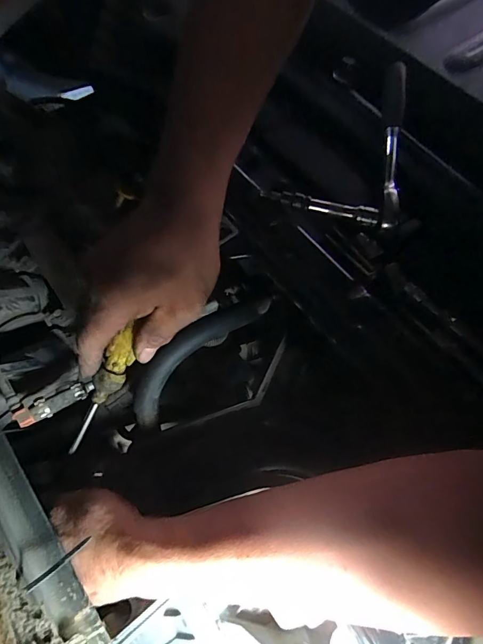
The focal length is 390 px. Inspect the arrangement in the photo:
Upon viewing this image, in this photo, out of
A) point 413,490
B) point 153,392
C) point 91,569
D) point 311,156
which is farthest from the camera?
point 311,156

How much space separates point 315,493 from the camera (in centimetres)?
25.4

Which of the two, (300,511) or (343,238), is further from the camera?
(343,238)

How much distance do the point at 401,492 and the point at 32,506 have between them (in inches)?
9.55

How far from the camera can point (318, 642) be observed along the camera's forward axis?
0.317 metres

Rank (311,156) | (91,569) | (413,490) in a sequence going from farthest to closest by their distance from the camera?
(311,156)
(91,569)
(413,490)

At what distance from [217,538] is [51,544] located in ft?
0.367

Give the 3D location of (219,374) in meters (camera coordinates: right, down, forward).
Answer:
(-0.029, 0.071, 0.524)

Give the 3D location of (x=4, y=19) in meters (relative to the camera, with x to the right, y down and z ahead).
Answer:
(-0.270, -0.344, 0.440)

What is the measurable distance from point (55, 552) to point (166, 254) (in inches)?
8.19

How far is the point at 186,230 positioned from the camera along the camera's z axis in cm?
25.9

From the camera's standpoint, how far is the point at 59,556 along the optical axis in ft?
0.822

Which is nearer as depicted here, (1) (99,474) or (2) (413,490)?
(2) (413,490)

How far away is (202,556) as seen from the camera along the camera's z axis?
232 millimetres

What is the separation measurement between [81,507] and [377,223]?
1.097 feet

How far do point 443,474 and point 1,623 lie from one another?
0.240 metres

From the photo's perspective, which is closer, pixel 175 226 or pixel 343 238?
pixel 175 226

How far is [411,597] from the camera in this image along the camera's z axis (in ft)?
0.636

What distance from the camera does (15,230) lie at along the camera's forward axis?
1.380ft

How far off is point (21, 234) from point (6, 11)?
0.844 ft

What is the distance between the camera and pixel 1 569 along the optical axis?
204mm

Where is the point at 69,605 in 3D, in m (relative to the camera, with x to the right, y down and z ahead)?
(-0.106, 0.174, 0.236)

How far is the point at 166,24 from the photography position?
1.183 ft
